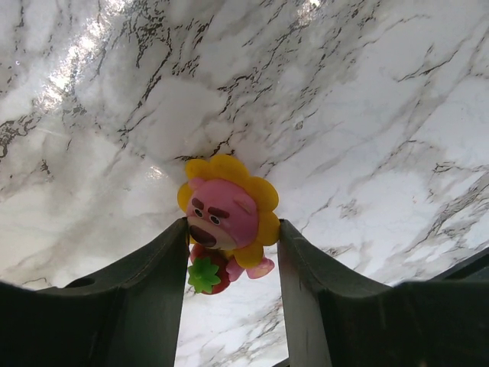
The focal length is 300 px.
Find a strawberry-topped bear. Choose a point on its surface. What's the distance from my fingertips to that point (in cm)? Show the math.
Where the fingertips would meet: pixel (233, 225), depth: about 14.9 cm
Strawberry-topped bear: pixel (228, 204), depth: about 12.8 cm
Forward = object depth - fingertip depth = 12.8 - 14.9 = -2.1 cm
Right of the fingertips: about -0.2 cm
Down from the fingertips: about -1.1 cm
Total distance = sqrt(forward^2 + right^2 + down^2) = sqrt((-2.1)^2 + (-0.2)^2 + (-1.1)^2) = 2.4 cm
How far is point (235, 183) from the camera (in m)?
0.135
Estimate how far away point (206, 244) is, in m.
0.134
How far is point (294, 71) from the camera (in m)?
0.130
